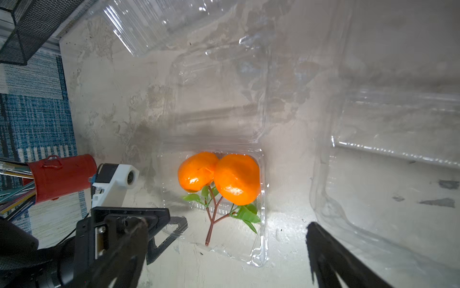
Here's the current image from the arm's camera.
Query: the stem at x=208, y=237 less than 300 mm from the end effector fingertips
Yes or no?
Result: yes
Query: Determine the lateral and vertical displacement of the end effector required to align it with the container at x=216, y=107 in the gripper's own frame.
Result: Adjust 20 mm to the left and 19 mm up.
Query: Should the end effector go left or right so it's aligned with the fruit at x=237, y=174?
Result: I'm going with right.
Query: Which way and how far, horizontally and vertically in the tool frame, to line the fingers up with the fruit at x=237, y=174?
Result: Aligning the claw with the fruit at x=237, y=174 in gripper coordinates takes 10 mm to the right and 32 mm down.
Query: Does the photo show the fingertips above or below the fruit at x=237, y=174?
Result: In the photo, the fingertips are below the fruit at x=237, y=174.
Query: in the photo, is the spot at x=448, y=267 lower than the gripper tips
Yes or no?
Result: Yes.
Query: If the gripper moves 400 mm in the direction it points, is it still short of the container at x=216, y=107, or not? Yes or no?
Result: no
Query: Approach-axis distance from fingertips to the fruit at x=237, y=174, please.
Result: 97 mm or so.
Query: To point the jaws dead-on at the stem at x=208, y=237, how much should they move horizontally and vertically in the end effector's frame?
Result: To line the gripper up with the stem at x=208, y=237 in its own frame, it should move 36 mm to the left and 185 mm down.
